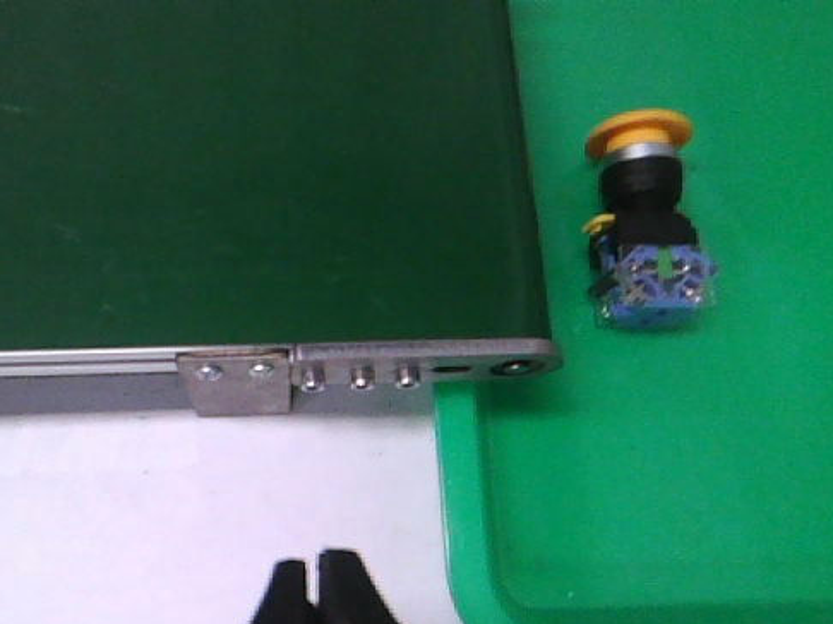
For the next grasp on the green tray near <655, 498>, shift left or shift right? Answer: right
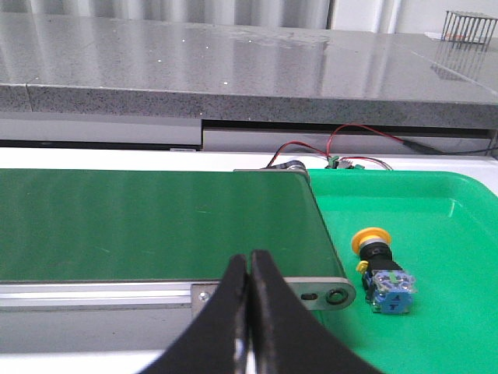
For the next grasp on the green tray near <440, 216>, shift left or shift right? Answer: right
